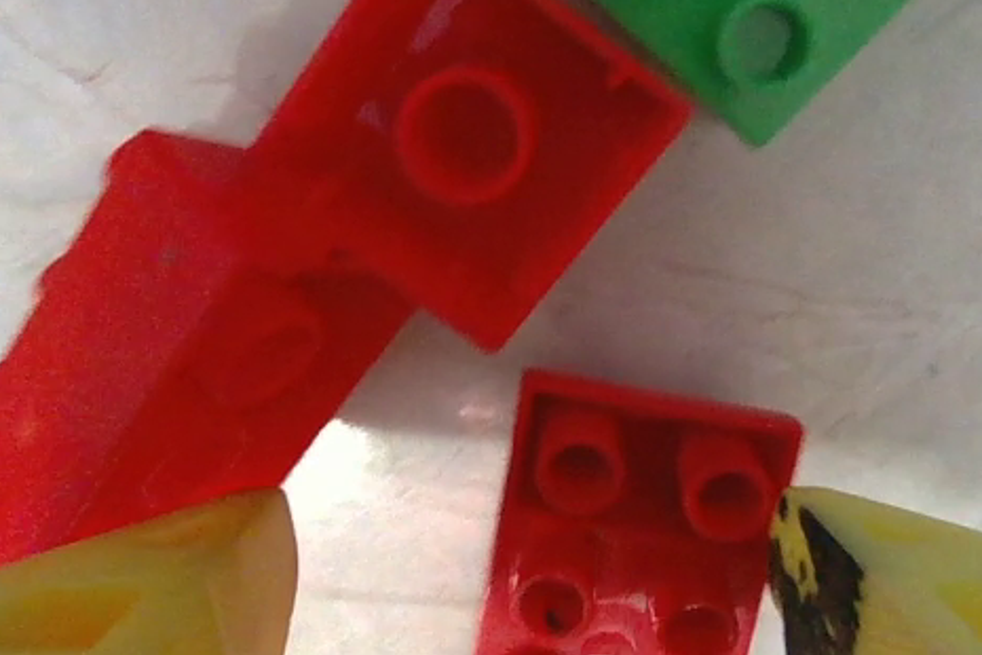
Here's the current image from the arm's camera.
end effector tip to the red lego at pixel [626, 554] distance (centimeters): 1.3
